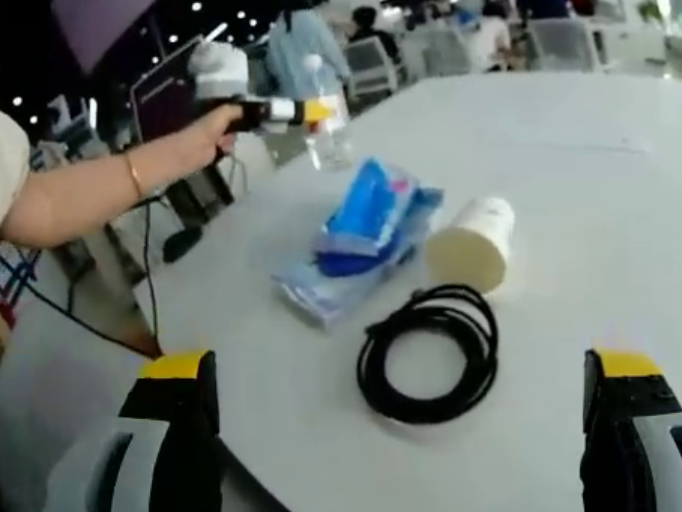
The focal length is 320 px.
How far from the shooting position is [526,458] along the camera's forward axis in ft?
0.477

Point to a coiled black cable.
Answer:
(428, 352)

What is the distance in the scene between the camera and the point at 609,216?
25.0cm

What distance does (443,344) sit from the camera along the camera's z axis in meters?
0.240

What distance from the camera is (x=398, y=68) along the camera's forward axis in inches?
98.09

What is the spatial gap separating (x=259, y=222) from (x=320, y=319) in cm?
29.6

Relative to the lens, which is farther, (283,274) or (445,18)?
(445,18)

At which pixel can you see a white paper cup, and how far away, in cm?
[469,243], 23.2 cm

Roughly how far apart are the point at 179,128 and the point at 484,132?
0.711 m

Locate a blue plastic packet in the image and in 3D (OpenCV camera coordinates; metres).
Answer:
(358, 234), at (0.019, -0.023, 0.344)

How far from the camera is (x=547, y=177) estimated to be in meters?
0.341

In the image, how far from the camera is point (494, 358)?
20.7 centimetres

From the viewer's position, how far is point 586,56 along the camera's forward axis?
1.194m

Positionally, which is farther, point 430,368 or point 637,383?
point 430,368

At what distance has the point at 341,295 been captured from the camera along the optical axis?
0.322 m

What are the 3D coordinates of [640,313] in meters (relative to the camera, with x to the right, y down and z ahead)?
(0.230, 0.056, 0.166)

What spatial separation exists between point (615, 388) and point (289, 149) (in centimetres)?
409.7

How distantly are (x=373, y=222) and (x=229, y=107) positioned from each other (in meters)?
0.218

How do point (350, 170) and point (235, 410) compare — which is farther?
point (350, 170)

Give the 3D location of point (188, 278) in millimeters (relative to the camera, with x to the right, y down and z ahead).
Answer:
(-253, 43, 485)
